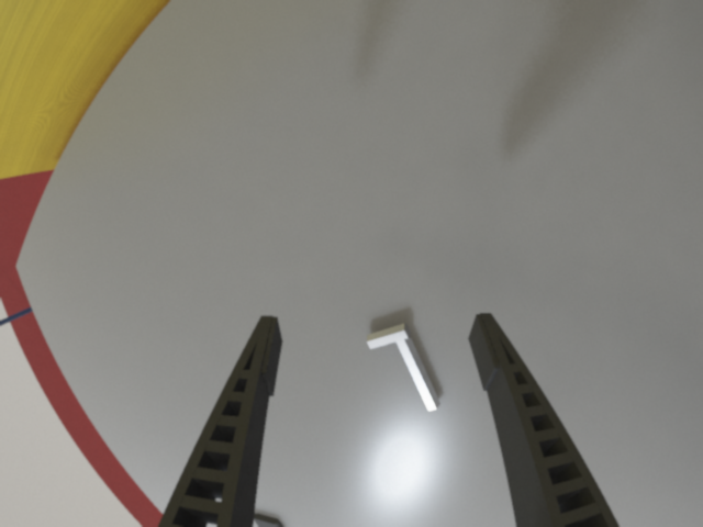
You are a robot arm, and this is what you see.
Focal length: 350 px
- Range to the plug at x=266, y=520?
1) 68 mm
2) 148 mm
3) 321 mm
4) 698 mm
- 3
- By how much does the camera's distance to the spot at x=148, y=399 exceed its distance to the hex key at x=410, y=357?
1) 464 mm
2) 254 mm
3) 76 mm
4) 139 mm
- 4
- What distance is the spot at x=361, y=153 from the camera at?
1) 182 mm
2) 367 mm
- 1
- How far into the scene is the spot at x=517, y=21, counting from the camera?
1) 263 mm
2) 133 mm
- 2
